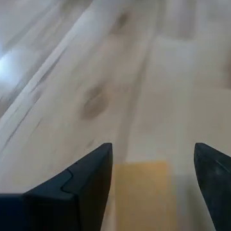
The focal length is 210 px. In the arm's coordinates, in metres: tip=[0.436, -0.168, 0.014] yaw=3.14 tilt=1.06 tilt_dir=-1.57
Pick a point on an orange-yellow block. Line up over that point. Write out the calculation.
Orange-yellow block: pixel (142, 192)
Going straight down, the gripper lands at: (154, 169)
Error right in the picture ≈ -0.007 m
Error up in the picture ≈ -0.014 m
Picture right, in the arm's axes = (cos(yaw), sin(yaw)) = (cos(3.14), sin(3.14)) = (-1.000, 0.002)
Picture up, in the arm's axes = (-sin(yaw), cos(yaw)) = (-0.002, -1.000)
Move = error right * picture right + error up * picture up = -0.007 * (-1.000, 0.002) + (-0.014) * (-0.002, -1.000) = (0.007, 0.014) m
New position = tip + move = (0.436, -0.168) + (0.007, 0.014) = (0.443, -0.154) m
Length of the move = sqrt(0.007^2 + 0.014^2) = 0.016 m
Lined up before the move (within 0.02 m)? 0.016 < 0.02, so yes
